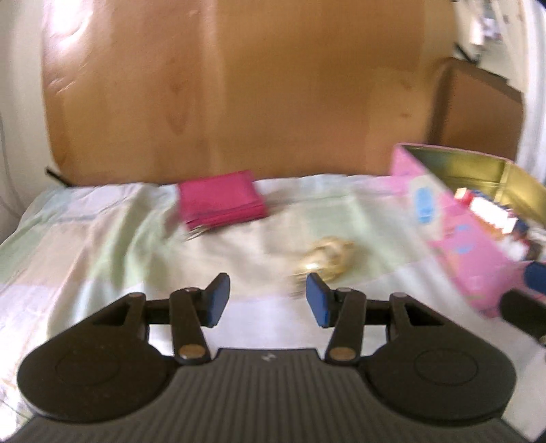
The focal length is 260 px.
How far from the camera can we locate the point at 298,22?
282 mm

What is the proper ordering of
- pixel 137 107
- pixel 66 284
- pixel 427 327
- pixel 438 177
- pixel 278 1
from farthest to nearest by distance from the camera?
pixel 438 177
pixel 137 107
pixel 278 1
pixel 66 284
pixel 427 327

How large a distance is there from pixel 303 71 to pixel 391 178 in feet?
0.732

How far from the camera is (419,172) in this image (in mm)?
280

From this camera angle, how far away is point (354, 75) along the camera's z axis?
336mm

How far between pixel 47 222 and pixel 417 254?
1.785 feet

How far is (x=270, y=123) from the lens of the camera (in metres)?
0.373

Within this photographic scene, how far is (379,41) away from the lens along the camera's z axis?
29.9 cm

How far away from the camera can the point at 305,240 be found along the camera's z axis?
27.1 cm

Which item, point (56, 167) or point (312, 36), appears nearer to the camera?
point (312, 36)

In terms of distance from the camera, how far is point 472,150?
0.398 m

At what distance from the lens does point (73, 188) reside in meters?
0.391

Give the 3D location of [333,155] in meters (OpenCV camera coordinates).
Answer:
(0.117, -0.109, 0.417)

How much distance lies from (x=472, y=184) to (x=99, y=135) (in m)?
0.706

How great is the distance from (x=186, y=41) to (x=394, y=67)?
0.330 meters

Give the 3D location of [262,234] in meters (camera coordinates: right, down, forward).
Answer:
(-0.003, 0.017, 0.282)

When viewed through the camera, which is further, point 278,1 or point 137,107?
point 137,107

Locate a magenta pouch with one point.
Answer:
(222,201)

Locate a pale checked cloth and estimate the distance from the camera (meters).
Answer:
(102, 245), 0.253 meters
